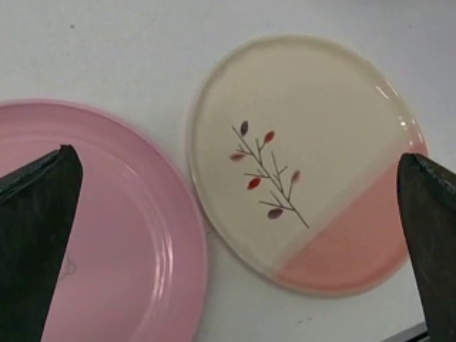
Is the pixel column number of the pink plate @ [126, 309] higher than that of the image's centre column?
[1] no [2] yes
1

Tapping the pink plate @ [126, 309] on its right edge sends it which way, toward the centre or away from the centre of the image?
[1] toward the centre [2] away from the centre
2

